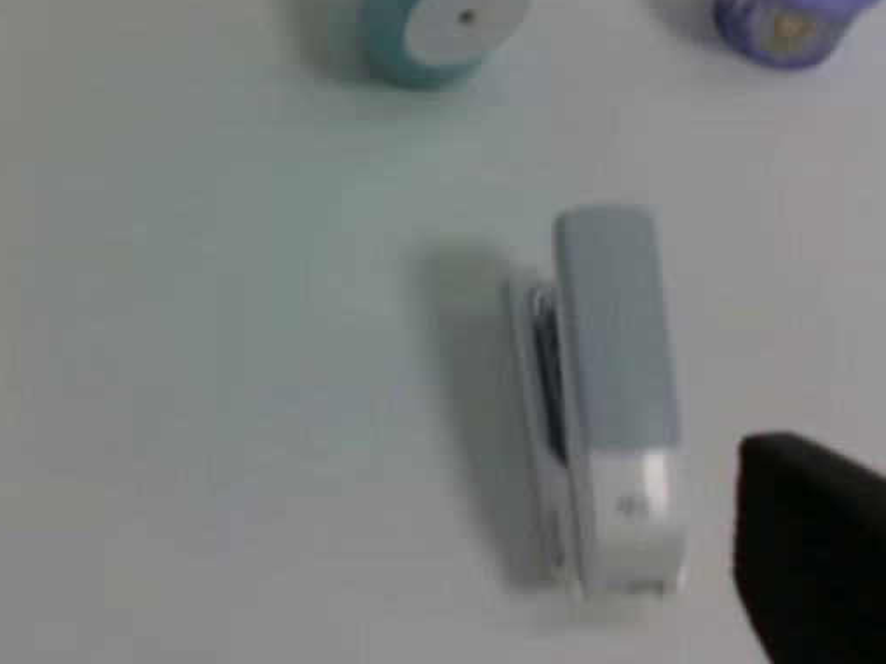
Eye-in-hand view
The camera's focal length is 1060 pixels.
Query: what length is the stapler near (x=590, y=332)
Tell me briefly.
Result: Somewhere around 135 mm.
